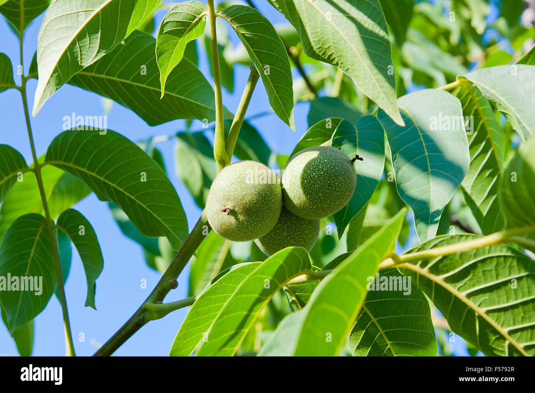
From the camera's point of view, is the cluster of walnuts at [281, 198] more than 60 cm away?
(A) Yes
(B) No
(B) No
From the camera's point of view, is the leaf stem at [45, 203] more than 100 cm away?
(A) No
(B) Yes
(A) No
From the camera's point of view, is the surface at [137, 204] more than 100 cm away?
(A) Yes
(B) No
(B) No
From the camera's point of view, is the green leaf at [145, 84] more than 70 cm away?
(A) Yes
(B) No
(B) No
